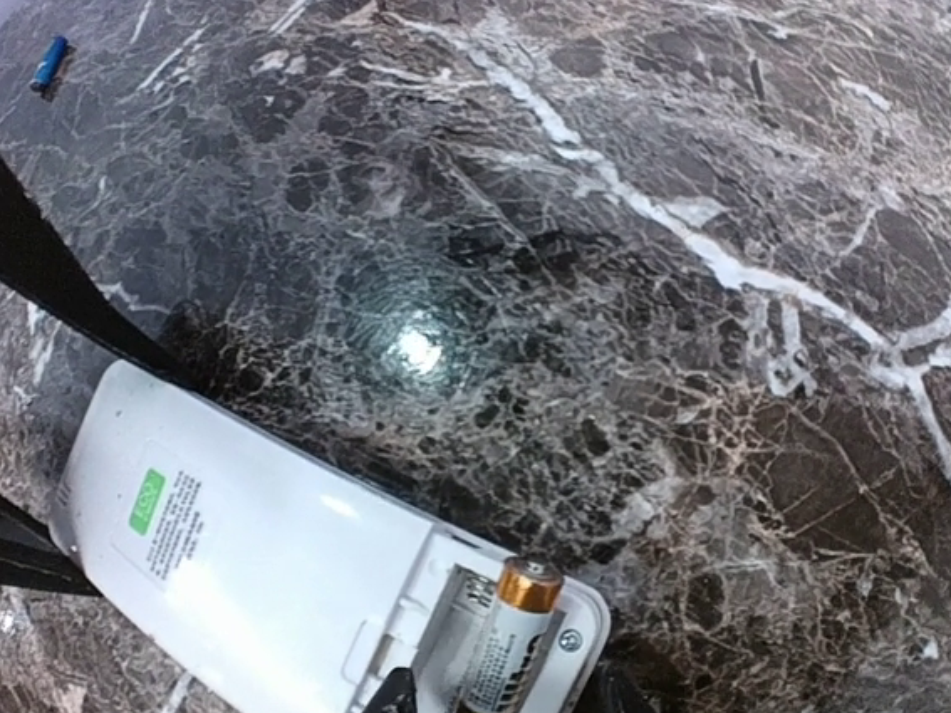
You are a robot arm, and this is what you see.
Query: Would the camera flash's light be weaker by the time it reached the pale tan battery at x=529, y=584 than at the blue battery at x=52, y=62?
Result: No
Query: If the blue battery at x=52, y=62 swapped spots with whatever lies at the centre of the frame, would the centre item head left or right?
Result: Left
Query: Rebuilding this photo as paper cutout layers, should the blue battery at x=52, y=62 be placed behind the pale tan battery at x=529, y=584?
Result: Yes
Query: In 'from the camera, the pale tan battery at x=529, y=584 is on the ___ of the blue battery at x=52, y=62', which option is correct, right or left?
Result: Right
